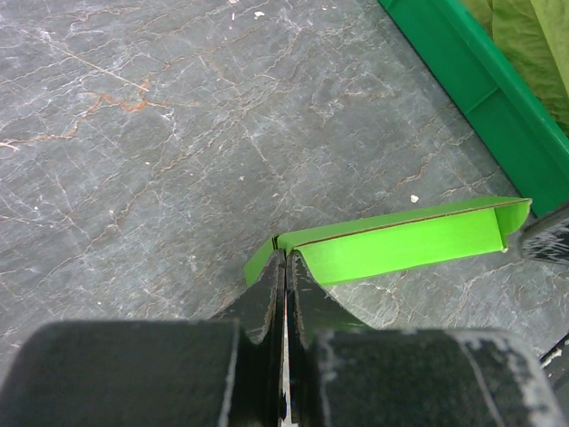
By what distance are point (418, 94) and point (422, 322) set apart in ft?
0.651

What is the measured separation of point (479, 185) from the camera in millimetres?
299

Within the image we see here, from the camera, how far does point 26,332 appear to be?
190 millimetres

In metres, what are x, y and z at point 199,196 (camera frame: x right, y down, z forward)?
(-0.056, -0.011, 0.237)

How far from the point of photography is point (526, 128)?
10.58 inches

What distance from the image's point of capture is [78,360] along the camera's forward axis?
0.105ft

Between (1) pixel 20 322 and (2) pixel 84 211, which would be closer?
(1) pixel 20 322

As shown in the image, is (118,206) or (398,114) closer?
(118,206)

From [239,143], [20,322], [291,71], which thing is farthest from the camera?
[291,71]

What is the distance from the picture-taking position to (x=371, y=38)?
326 mm

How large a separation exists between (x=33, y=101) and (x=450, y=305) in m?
0.318

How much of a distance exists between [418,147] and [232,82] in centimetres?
16.1

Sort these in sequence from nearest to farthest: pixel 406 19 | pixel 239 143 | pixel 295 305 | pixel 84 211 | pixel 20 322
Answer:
pixel 295 305, pixel 20 322, pixel 84 211, pixel 239 143, pixel 406 19

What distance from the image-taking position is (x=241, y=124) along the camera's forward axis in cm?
26.3

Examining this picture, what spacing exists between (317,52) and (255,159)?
12.1cm

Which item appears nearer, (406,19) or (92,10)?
(92,10)

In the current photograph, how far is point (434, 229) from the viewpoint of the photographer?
16.9 centimetres

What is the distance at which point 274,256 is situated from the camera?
0.458ft

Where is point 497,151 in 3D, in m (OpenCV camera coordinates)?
(0.186, -0.054, 0.304)

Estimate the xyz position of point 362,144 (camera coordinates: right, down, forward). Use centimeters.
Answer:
(6.2, -5.5, 28.3)

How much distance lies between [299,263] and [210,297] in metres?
0.107

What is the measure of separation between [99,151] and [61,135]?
0.083 ft

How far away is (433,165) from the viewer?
29.4 centimetres
